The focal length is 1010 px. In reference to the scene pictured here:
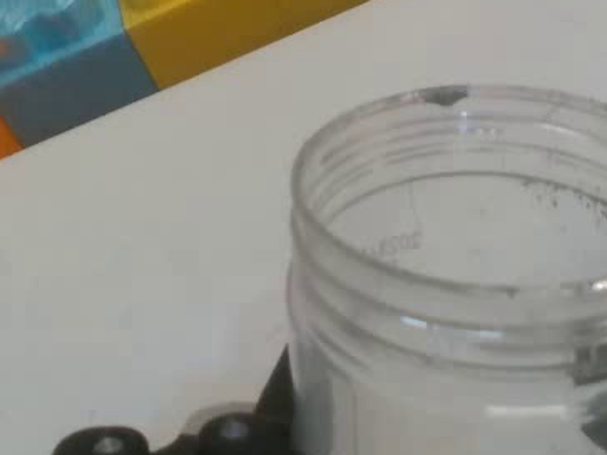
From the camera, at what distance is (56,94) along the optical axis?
95.0 cm

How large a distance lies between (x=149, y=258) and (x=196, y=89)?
147 millimetres

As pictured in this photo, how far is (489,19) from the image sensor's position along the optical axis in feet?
2.11

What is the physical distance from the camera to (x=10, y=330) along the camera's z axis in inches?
23.20

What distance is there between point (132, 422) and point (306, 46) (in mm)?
290

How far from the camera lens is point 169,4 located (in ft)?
3.05

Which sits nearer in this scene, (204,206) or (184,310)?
(184,310)

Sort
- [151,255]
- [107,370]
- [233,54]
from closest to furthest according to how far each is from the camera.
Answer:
[107,370] < [151,255] < [233,54]

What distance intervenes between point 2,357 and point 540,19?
380mm

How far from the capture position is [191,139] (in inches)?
25.81

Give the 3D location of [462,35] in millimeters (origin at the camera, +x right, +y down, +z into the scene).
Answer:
(100, -121, 640)

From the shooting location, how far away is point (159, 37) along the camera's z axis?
36.95 inches

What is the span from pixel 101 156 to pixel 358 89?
0.583 feet

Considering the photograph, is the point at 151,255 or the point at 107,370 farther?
the point at 151,255

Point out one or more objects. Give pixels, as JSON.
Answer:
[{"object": "jar", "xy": [499, 298]}]

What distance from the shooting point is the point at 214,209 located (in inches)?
23.86

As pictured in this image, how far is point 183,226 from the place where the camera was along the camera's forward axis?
60.5 cm

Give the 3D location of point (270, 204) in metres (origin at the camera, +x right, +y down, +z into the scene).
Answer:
(-0.020, -0.013, 0.594)
